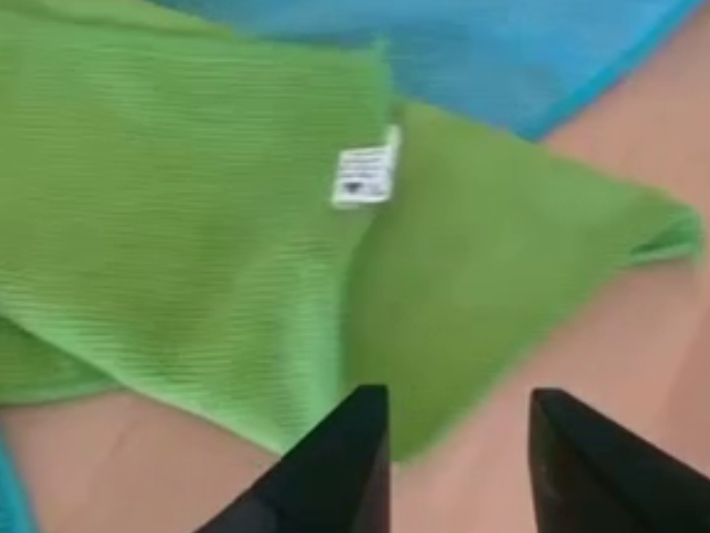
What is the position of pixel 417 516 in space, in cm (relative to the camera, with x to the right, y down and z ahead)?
(1.9, 7.5, 23.7)

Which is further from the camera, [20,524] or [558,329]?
[558,329]

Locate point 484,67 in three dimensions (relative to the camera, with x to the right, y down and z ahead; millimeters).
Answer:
(44, -66, 273)

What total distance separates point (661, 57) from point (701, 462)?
14.3cm

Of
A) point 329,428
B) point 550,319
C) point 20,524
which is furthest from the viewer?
point 550,319

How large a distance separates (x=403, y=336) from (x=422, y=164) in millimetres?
55

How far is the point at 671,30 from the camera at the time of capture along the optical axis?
28.3 cm

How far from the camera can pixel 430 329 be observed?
24.7cm

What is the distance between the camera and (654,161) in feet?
0.919

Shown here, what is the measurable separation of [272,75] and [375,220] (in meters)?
0.055

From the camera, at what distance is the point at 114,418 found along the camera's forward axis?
9.18 inches

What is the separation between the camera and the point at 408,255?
249 mm

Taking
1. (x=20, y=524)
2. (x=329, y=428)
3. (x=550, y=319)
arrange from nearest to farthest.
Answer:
(x=329, y=428)
(x=20, y=524)
(x=550, y=319)

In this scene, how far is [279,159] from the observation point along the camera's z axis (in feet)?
0.806

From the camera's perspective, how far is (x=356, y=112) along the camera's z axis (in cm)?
24.9

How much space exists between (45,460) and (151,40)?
0.128 metres

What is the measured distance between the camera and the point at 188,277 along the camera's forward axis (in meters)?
0.235

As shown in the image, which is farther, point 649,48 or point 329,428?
point 649,48

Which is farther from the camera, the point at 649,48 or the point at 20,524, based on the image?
the point at 649,48

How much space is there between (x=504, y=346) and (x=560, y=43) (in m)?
0.108

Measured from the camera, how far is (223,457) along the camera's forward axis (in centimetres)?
23.4

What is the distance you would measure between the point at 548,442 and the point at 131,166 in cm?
17.9

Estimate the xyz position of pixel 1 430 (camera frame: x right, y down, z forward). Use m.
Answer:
(-0.100, 0.047, 0.228)
